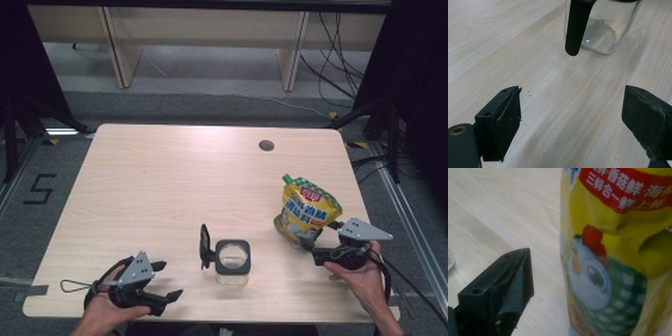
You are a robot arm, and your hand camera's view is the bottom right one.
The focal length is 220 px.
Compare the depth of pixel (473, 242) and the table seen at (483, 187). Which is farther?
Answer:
I think the table seen at (483, 187).
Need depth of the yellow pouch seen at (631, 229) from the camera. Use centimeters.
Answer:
Maybe 7.2 cm.
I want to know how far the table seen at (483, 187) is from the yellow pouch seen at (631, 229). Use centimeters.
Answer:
Just about 31.4 cm.
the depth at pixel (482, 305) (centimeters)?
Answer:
Roughly 6.7 cm from the viewpoint.
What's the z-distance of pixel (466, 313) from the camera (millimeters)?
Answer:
The camera is 70 mm from pixel (466, 313).
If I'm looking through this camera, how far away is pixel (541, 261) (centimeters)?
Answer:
It's roughly 21.2 cm from the lens.
